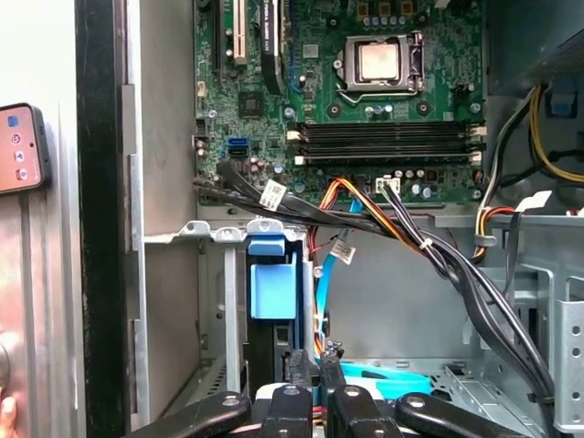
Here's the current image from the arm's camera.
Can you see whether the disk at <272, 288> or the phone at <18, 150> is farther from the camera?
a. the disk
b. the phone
b

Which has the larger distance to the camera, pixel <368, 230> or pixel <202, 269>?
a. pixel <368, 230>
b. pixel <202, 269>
b

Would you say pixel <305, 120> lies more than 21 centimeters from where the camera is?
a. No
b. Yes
b

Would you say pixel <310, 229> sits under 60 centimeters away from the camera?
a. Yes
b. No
a

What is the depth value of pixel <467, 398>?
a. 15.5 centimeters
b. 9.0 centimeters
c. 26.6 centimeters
c

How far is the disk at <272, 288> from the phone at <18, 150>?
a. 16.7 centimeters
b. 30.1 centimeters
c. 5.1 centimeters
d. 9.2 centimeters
b

